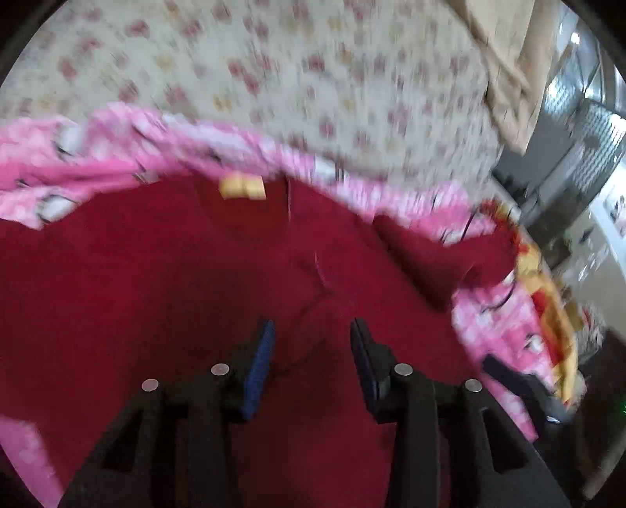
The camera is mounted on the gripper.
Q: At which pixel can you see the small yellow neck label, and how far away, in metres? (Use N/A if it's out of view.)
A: column 243, row 188, 0.236 m
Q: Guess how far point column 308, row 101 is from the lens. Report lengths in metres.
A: Relative to the camera, point column 308, row 101 sits at a depth of 0.265 m.
